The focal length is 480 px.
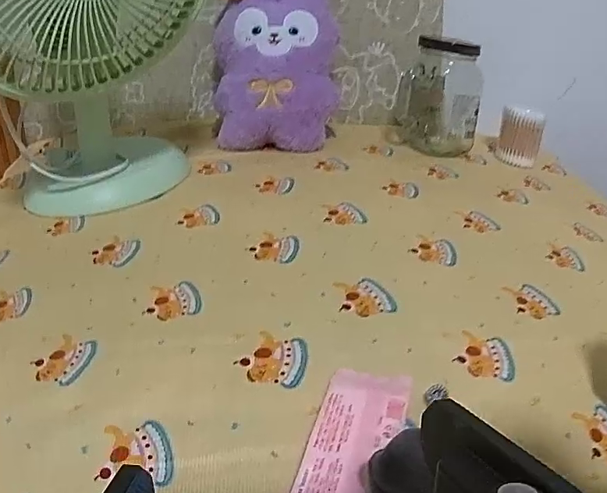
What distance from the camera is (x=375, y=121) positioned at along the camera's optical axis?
642 mm

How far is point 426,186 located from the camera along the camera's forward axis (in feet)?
1.52

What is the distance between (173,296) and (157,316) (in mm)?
20

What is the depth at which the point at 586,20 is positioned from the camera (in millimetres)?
577

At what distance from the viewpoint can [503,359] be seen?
9.81 inches

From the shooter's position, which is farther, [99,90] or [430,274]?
[99,90]

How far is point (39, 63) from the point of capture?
11.44 inches

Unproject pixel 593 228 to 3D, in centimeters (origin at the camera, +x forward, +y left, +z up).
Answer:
(42.0, -28.7, 3.1)

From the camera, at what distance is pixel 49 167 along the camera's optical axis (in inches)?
16.91

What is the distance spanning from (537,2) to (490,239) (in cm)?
43.8

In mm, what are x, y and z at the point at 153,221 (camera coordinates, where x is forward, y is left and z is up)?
(382, 122, 24)

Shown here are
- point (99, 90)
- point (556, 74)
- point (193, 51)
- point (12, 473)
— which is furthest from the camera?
point (556, 74)

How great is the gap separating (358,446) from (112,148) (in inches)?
15.18

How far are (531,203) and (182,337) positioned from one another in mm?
364

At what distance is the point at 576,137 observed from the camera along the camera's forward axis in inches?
26.50

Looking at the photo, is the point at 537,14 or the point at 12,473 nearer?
the point at 12,473

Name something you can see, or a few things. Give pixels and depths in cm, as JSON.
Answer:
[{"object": "pouch", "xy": [398, 471], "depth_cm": 14.9}, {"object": "yellow tablecloth", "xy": [214, 285], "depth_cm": 30.2}, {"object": "packet", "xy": [347, 456], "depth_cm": 18.2}]

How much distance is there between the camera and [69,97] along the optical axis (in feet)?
1.09
